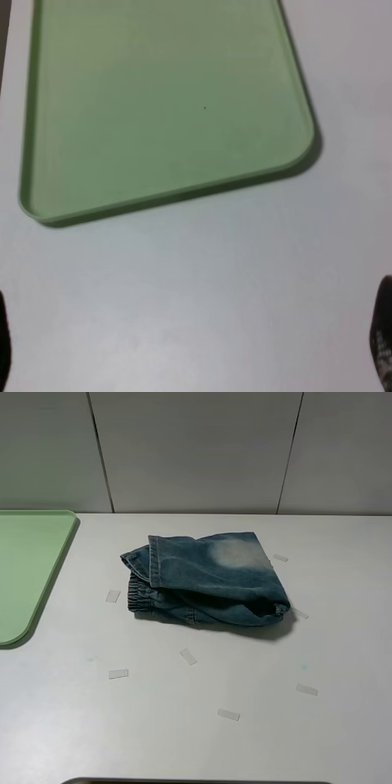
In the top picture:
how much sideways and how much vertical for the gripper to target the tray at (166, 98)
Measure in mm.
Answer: left: 4 millimetres / up: 3 millimetres
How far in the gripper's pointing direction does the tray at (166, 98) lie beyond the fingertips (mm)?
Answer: around 246 millimetres
